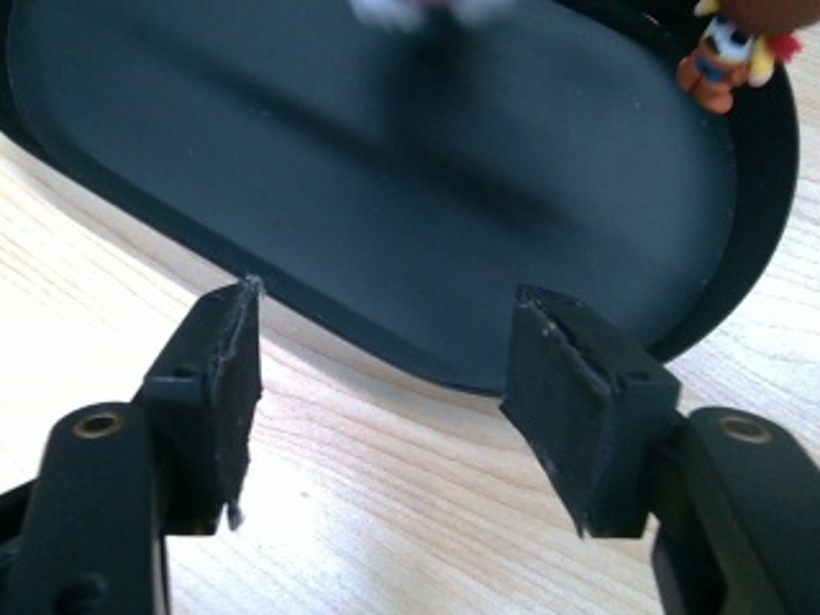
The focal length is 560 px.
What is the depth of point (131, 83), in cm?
22.0
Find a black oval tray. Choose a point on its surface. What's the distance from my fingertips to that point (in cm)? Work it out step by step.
Where the fingertips would meet: at (383, 339), depth ≈ 11.2 cm
Black oval tray: at (406, 172), depth ≈ 19.8 cm
Forward = object depth - fingertip depth = 19.8 - 11.2 = 8.6 cm
Right of the fingertips ≈ 1.5 cm
Down from the fingertips ≈ -5.4 cm
Total distance = √(forward² + right² + down²) = √(8.6² + 1.5² + (-5.4)²) = 10.3 cm
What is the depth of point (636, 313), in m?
0.180
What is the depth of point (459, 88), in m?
0.200
